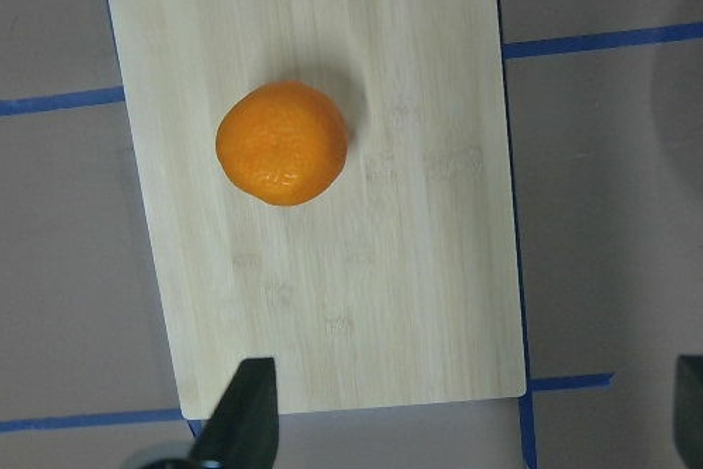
With a single light equally far from each, which of the bamboo cutting board located at 376,288 or the orange located at 282,135 would shade a tinier patch of the surface behind it?
1. the bamboo cutting board
2. the orange
2. the orange
Would a sleeve tailored to the bamboo cutting board located at 376,288 be too loose on the orange located at 282,135?
1. yes
2. no
1. yes
